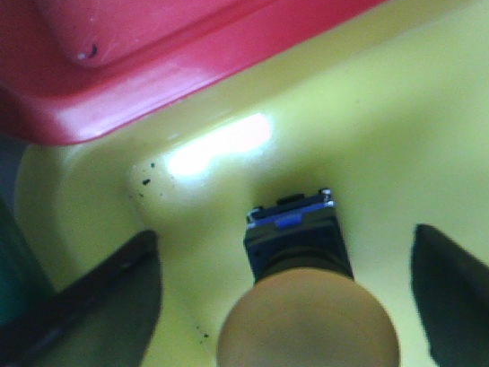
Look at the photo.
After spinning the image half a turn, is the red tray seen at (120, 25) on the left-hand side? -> no
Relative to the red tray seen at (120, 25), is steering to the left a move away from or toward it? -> toward
